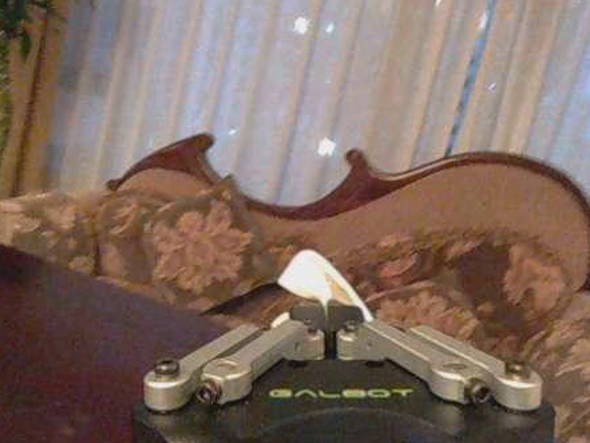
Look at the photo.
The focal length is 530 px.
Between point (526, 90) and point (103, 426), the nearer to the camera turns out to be point (103, 426).
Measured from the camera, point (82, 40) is 2.68m away.
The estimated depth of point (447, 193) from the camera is 1.68m.
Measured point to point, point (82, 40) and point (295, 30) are 1.14m apart.
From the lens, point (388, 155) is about 2.42m away.
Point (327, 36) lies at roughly 2.41m from the camera.
